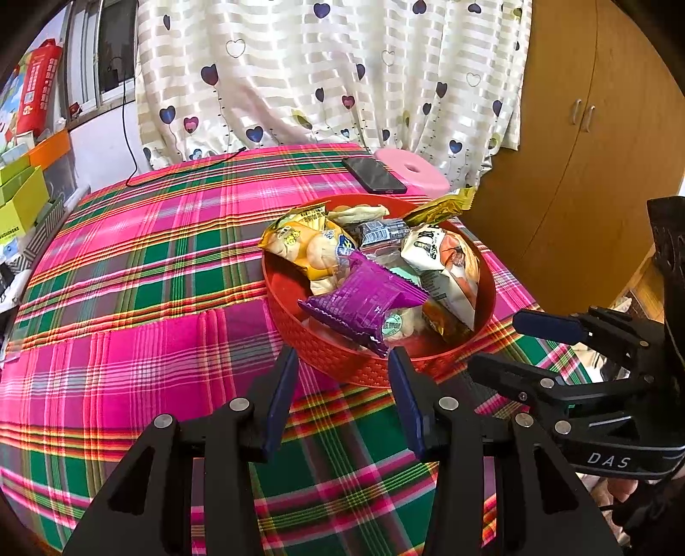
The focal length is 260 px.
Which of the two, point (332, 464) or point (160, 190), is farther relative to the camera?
point (160, 190)

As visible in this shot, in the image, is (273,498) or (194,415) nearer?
(273,498)

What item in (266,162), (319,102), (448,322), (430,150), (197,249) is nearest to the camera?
(448,322)

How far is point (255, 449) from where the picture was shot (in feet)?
0.20

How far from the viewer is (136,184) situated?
42.9cm

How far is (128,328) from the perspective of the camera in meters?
0.20

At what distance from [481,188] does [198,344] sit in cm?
111.6

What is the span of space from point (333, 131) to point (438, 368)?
72.7cm

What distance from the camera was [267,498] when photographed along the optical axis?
0.423ft

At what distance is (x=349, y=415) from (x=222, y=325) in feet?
0.45

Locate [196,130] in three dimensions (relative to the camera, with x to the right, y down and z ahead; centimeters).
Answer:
(-38.8, -42.3, 53.7)

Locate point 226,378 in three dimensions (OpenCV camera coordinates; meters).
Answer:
(-0.092, 0.073, 0.188)

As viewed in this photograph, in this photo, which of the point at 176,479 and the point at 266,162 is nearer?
the point at 176,479

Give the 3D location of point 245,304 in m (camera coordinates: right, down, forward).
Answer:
(-0.091, 0.016, 0.240)

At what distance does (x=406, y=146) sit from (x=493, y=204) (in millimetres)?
440

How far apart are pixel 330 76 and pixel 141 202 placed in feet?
1.90

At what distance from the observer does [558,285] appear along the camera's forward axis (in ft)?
2.36

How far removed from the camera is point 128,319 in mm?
207

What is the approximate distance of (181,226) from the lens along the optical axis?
31.9 cm

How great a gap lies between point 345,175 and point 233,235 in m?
0.26

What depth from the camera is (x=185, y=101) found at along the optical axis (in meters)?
0.46

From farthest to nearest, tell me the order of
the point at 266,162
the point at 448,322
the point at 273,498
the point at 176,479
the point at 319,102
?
the point at 319,102, the point at 266,162, the point at 448,322, the point at 273,498, the point at 176,479

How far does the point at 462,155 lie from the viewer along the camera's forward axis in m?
0.77
